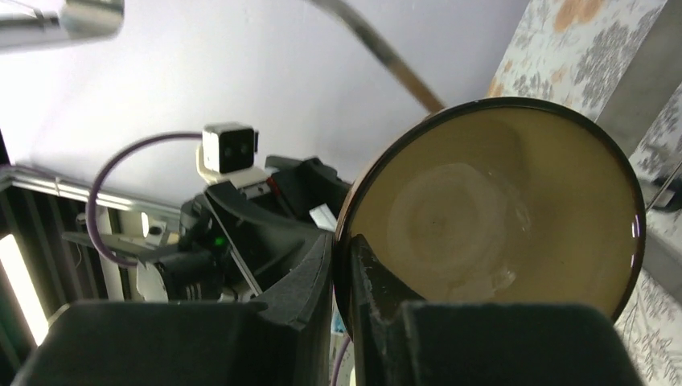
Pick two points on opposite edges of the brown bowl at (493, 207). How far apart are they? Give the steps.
Physical span ≈ 12.8 cm
Opposite edges: (340, 213), (644, 206)
Span in pixels = √((644 − 340)² + (213 − 206)²) = 304 px
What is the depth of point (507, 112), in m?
0.14
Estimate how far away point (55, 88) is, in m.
0.67
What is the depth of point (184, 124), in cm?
68.5
